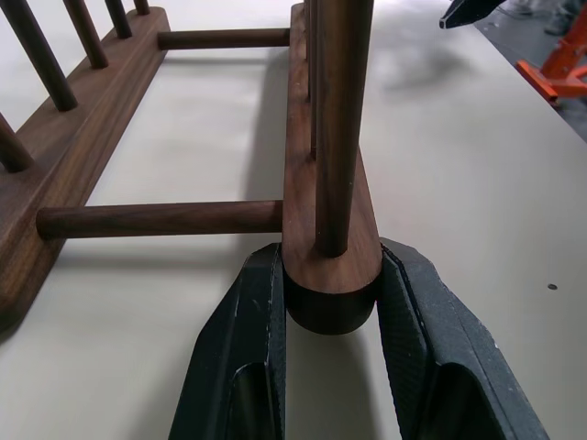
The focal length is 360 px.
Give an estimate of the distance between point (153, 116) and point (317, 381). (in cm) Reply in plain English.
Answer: The Euclidean distance from point (153, 116) to point (317, 381) measures 15.1 cm.
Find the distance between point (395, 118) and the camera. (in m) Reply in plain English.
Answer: The estimated depth of point (395, 118) from the camera is 0.180 m.
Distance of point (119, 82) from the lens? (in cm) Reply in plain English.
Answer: Along the camera's viewing axis, point (119, 82) is 16.8 cm out.
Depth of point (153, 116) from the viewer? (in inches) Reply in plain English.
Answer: The camera is separated from point (153, 116) by 7.2 in.
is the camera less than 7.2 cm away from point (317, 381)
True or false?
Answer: false
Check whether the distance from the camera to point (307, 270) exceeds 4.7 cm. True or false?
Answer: true
